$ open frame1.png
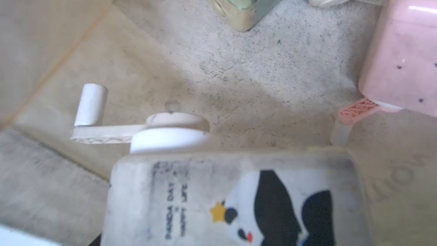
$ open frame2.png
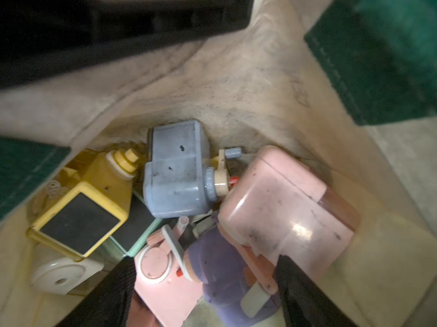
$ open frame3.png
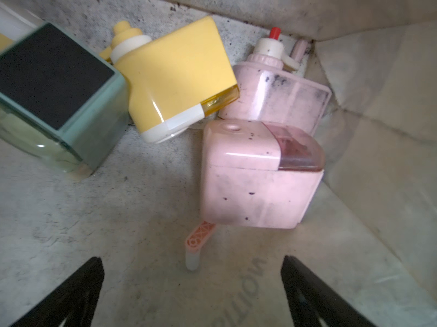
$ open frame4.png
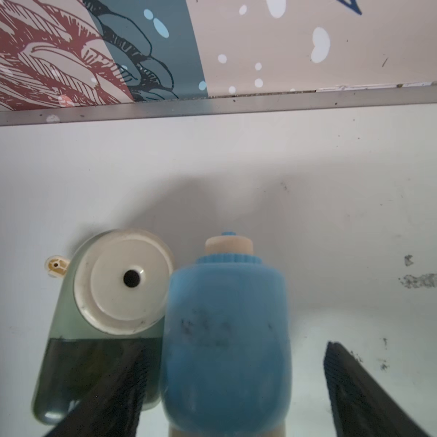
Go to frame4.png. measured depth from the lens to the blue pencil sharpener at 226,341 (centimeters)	9.0
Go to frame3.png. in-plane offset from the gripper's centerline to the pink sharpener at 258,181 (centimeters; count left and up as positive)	[-4.1, +2.5]
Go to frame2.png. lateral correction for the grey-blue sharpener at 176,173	left
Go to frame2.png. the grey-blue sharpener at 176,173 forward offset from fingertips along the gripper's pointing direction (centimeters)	7.5
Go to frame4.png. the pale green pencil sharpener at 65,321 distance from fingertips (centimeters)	8.1
